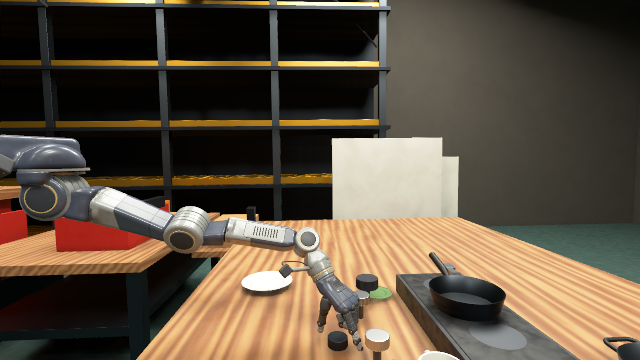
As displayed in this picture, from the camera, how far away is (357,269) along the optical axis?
4.086 feet

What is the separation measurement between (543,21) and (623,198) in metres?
3.808

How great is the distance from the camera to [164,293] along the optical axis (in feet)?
7.394

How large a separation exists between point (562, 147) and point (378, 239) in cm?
614.1

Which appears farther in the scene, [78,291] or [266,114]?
[266,114]

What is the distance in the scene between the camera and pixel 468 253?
1437 mm

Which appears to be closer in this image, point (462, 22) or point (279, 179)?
point (279, 179)

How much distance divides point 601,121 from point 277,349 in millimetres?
7760

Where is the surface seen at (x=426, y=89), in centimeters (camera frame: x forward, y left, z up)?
(571.6, -198.7, 168.9)

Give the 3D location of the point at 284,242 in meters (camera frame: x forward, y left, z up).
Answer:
(0.764, 0.089, -0.156)

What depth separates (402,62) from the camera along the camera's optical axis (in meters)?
5.661

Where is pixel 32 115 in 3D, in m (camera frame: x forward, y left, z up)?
(5.013, 4.705, 1.055)

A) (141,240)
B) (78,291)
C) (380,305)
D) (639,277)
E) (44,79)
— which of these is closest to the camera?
(380,305)

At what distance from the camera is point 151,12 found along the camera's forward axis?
4.154 m

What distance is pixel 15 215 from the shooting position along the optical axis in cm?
241.3

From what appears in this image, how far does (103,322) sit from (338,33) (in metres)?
4.723

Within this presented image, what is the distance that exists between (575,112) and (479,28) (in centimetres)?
247.8

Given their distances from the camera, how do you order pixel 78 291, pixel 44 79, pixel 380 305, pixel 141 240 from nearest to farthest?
pixel 380 305
pixel 141 240
pixel 78 291
pixel 44 79

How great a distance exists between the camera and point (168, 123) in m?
4.169

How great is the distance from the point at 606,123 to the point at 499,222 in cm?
281.9

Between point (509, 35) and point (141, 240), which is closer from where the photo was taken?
point (141, 240)

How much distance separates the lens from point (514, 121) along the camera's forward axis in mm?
5841

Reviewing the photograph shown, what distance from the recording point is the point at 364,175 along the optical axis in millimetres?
3993
